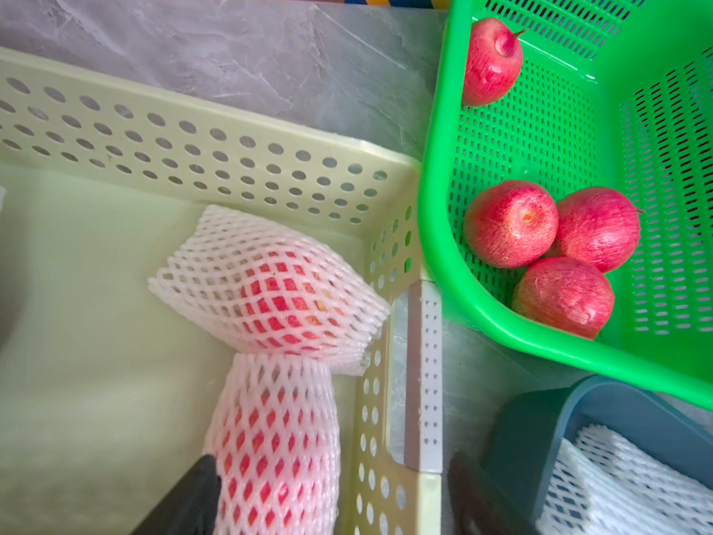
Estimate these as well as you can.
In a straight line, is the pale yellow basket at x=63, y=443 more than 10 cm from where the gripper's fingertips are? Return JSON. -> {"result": true}
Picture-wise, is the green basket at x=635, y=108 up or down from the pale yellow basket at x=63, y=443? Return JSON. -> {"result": "up"}
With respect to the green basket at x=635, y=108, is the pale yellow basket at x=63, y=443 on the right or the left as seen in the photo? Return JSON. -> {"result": "left"}
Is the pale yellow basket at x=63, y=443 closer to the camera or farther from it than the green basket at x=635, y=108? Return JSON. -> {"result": "closer"}
